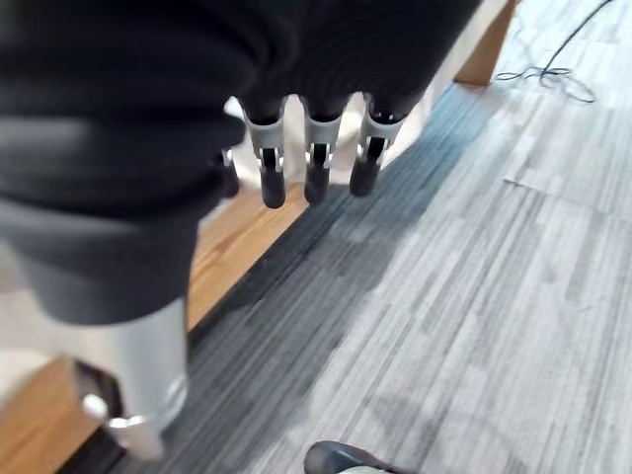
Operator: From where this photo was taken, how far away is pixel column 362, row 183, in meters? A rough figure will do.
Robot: around 0.17 m
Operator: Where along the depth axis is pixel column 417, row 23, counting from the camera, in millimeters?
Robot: around 65 mm
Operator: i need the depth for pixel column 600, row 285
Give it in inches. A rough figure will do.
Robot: around 22 in
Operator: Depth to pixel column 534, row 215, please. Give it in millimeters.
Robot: around 662 mm
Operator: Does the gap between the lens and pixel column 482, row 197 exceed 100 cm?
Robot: nope
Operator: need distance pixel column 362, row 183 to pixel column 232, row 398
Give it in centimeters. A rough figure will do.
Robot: around 48 cm
